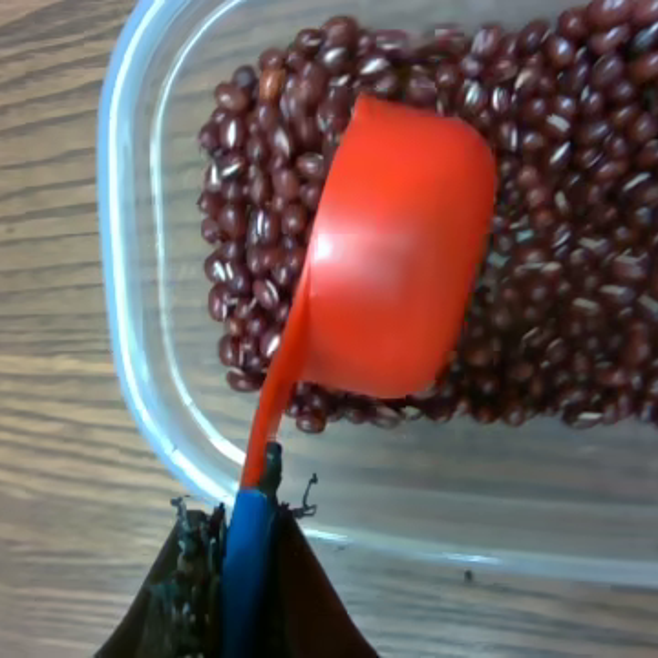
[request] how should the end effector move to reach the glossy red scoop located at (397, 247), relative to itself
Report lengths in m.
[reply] right 0.024, up 0.041 and forward 0.026
